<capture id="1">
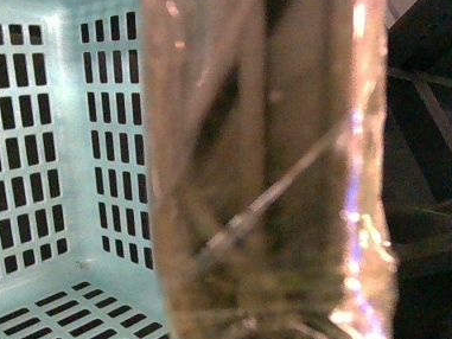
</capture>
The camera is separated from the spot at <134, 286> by 13.8 in.
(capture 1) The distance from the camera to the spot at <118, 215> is 13.1 in.
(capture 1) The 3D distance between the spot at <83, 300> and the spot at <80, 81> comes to 6.4 in.
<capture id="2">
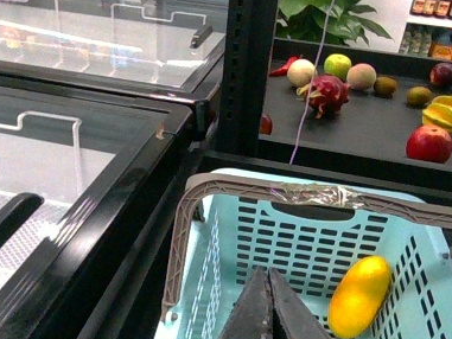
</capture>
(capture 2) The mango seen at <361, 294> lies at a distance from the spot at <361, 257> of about 2.3 in.
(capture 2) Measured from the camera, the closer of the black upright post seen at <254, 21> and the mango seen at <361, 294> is the mango.
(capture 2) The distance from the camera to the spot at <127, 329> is 22.6 in.
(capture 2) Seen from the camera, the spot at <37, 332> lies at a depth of 16.9 in.
